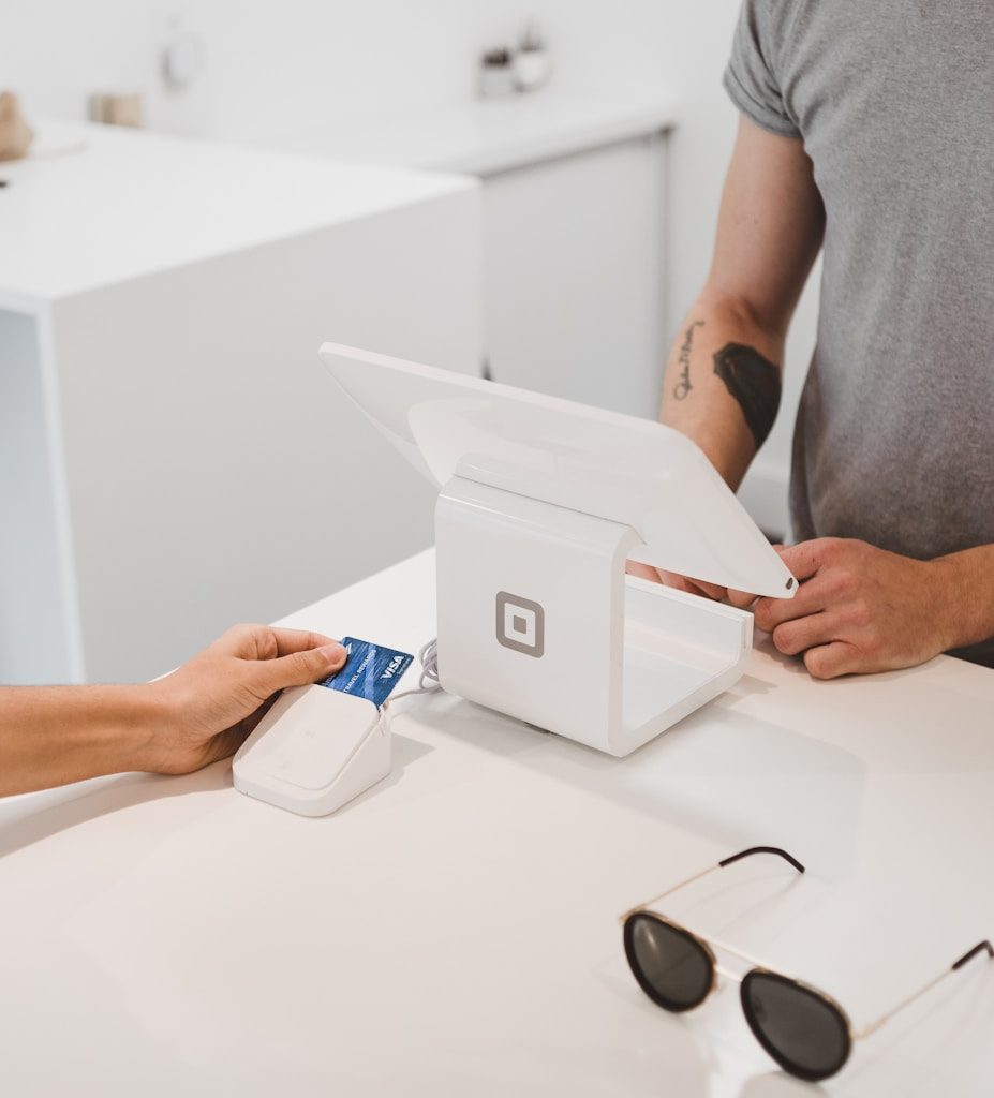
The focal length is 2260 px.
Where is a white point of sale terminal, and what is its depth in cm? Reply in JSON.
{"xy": [568, 551], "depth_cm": 129.2}
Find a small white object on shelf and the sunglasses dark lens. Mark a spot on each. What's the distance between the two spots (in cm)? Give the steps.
Small white object on shelf: at (532, 60), depth ≈ 339.7 cm
Sunglasses dark lens: at (796, 1025), depth ≈ 108.3 cm
Offset in the image plane ≈ 96.5 cm
Depth offset = 339.7 - 108.3 = 231.4 cm
Straight-line distance = √(offset in the image plane² + depth offset²) = √(96.5² + 231.4²) = 250.7 cm
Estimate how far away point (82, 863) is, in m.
1.254
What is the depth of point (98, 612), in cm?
199.9
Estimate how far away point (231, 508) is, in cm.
211.4
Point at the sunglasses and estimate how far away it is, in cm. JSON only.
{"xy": [762, 989], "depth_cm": 108.7}
